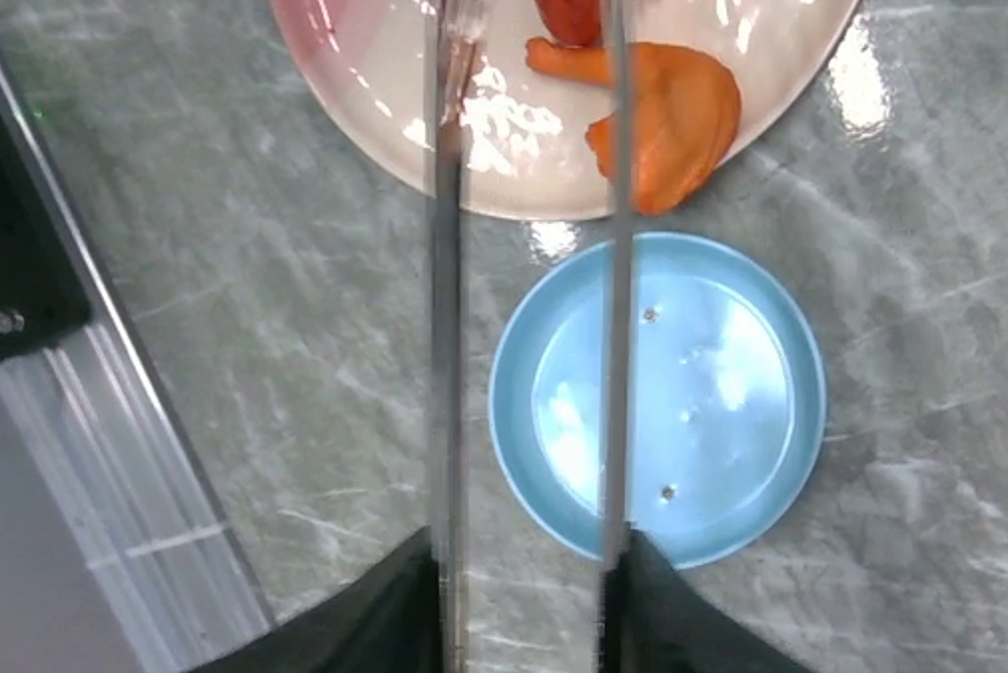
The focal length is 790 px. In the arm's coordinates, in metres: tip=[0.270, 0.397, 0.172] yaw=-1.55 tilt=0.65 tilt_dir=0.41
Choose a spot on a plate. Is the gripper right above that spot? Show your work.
Plate: at (727, 376)
Spot straight below the gripper: (661, 391)
Offset right in the picture ~ 0.023 m
Offset up in the picture ~ 0.007 m
Picture right, in the arm's axes = (cos(yaw), sin(yaw)) = (cos(-1.55), sin(-1.55)) = (0.021, -1.000)
Picture up, in the arm's axes = (-sin(yaw), cos(yaw)) = (1.000, 0.021)
Move = offset right * picture right + offset up * picture up = 0.023 * (0.021, -1.000) + 0.007 * (1.000, 0.021) = (0.007, -0.023) m
Goal = tip + move = (0.270, 0.397) + (0.007, -0.023) = (0.277, 0.374) m
Distance to move = sqrt(0.007**2 + (-0.023)**2) = 0.024 m
Lined up (within 0.02 m)? 0.024 >= 0.02, so no
